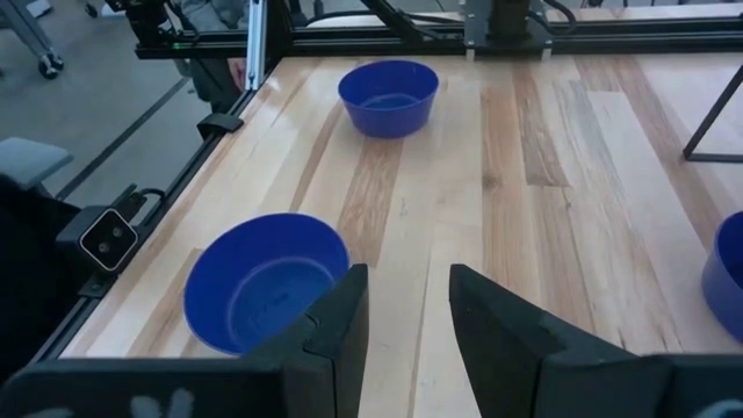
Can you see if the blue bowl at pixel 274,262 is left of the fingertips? Yes.
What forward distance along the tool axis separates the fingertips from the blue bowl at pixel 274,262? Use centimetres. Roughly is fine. 19 centimetres.
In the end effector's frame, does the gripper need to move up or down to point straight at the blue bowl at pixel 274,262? Down.
